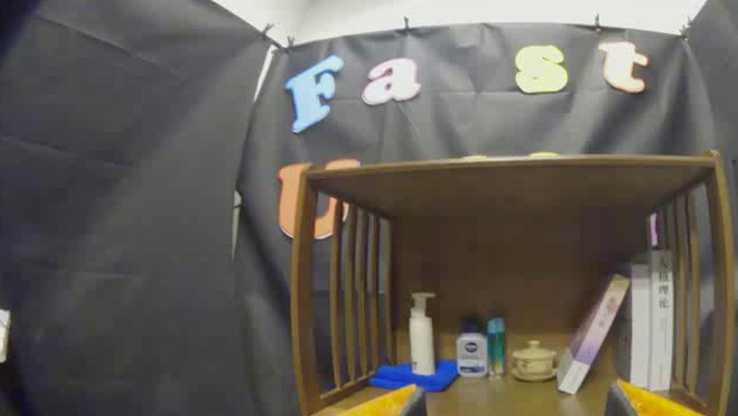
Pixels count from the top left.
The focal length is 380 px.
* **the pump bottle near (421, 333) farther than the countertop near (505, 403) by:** 20 cm
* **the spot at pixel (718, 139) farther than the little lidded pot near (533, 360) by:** 29 cm
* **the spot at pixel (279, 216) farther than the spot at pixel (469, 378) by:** 73 cm
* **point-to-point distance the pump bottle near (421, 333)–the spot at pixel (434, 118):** 93 cm
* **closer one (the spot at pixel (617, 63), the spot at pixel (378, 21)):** The spot at pixel (617, 63)
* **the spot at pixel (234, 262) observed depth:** 134 cm
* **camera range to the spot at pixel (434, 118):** 134 cm
